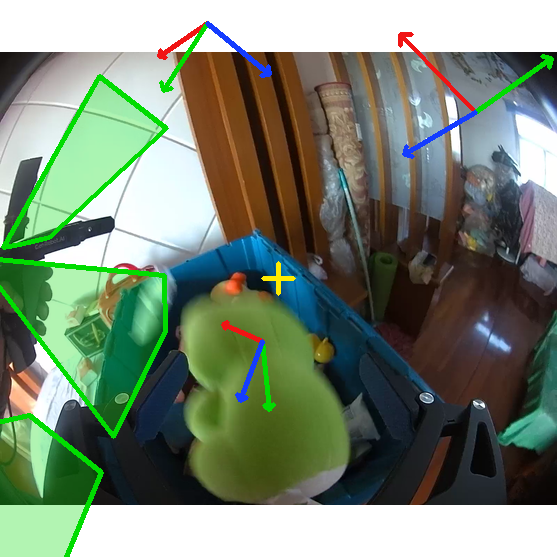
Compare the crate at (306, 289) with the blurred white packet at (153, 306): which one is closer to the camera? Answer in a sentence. The crate sits closer.
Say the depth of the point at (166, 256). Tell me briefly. Depth: 86.5 cm.
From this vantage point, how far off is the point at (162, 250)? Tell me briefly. Maybe 84.3 cm.
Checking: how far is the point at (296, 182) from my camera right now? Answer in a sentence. The point at (296, 182) sits about 88.4 cm away.
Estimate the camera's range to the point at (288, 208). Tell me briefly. Close to 88.7 cm.
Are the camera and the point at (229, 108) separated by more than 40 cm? yes
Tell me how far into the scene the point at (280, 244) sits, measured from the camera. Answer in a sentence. It's roughly 98.5 cm from the lens.
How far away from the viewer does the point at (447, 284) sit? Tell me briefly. Roughly 158.6 cm from the viewpoint.
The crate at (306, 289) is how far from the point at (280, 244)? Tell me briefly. ~67.7 cm
